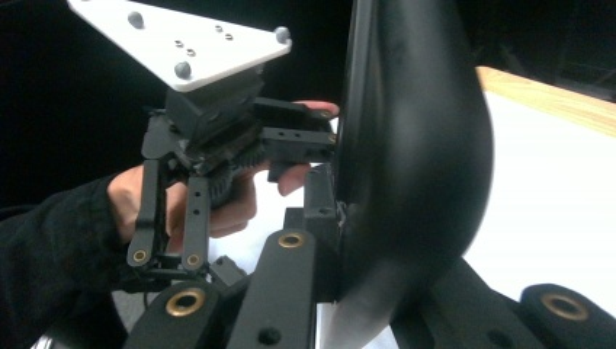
**Need depth of the surface at (x=244, y=150) from the camera. Report lengths in centimeters. No need to be exact.**
Approximately 20 cm

**Tell me the distance between the camera and the surface at (x=485, y=227). Report lengths in centimeters. No need to be exact.**
Approximately 31 cm

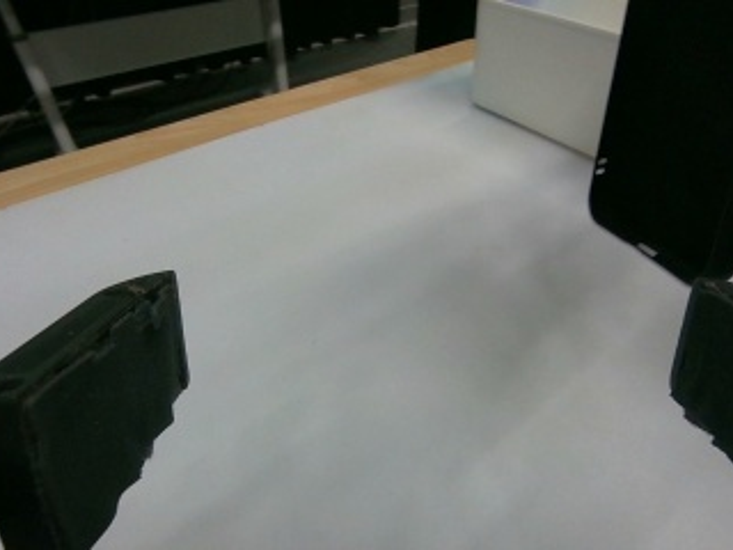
**Need depth of the surface at (x=365, y=28) from the camera. Report lengths in centimeters. No need to be exact.**
Approximately 252 cm

**Tell me the distance between the camera and the surface at (x=527, y=177). Report lengths in centimeters. No need to be exact.**
Approximately 37 cm

